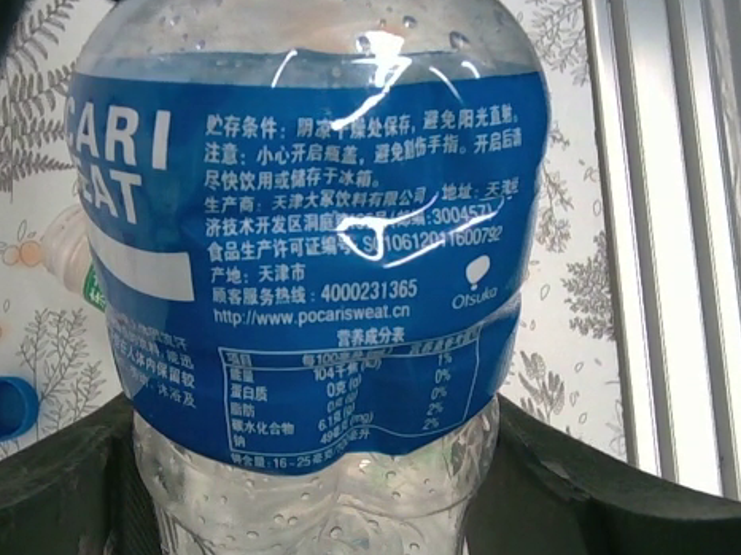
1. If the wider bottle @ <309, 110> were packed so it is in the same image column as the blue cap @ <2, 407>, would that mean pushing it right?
no
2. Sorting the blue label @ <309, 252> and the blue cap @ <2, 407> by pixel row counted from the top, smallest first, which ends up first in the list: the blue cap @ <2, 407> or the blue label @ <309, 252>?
the blue label
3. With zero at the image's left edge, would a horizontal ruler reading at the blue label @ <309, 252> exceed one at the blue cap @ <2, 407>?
yes
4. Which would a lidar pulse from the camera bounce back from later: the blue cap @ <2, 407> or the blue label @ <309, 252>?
the blue cap
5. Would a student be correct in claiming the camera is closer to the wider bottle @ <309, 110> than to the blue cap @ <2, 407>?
yes
